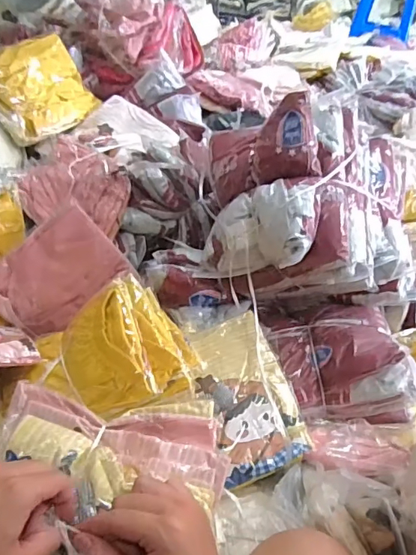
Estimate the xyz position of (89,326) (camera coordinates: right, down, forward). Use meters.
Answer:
(-0.181, 0.077, 0.751)

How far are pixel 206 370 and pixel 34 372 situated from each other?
0.268m

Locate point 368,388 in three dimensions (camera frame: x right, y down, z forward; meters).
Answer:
(0.263, 0.182, 0.785)

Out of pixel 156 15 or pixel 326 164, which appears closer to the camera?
pixel 326 164

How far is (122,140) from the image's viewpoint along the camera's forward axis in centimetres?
113.8

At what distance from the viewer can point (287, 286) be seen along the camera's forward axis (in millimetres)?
882

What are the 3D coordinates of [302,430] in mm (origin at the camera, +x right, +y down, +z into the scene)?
(146, 236, 735)

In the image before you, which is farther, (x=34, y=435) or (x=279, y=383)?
(x=279, y=383)

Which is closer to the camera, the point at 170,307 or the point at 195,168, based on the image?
the point at 170,307

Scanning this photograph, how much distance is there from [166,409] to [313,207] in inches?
16.96

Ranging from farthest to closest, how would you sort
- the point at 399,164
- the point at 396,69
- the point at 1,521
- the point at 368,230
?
the point at 396,69 > the point at 399,164 > the point at 368,230 > the point at 1,521

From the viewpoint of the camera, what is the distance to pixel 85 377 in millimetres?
711

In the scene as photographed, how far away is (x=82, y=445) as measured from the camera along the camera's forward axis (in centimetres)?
47.6

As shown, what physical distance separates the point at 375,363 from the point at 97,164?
664mm

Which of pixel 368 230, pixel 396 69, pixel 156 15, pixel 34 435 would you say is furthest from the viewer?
pixel 396 69

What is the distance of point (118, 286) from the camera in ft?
2.576

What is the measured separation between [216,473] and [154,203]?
0.666m

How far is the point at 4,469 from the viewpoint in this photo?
1.205 ft

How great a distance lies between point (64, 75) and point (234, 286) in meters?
0.737

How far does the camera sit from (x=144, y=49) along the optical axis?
134.4 cm

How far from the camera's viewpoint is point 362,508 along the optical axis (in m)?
0.591

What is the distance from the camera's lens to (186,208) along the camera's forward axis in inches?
40.96

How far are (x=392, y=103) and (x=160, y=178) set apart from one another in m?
1.249
